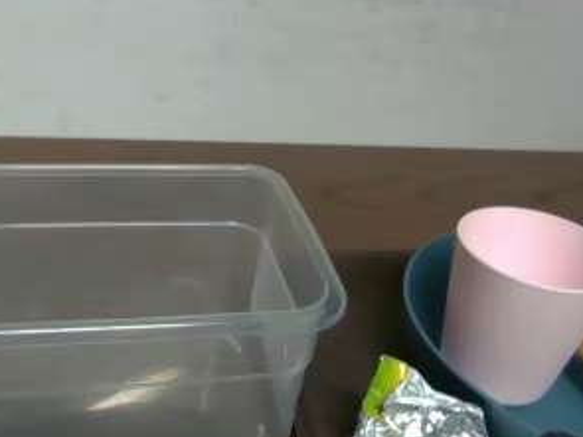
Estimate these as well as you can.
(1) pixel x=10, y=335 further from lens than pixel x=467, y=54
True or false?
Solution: false
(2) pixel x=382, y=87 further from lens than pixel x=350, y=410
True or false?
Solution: true
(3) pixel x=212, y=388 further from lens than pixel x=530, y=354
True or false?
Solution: false
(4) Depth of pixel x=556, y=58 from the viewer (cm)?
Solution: roughly 64.7 centimeters
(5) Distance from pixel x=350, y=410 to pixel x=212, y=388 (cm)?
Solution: roughly 10.5 centimeters
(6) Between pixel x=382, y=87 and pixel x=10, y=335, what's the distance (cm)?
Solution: roughly 48.3 centimeters
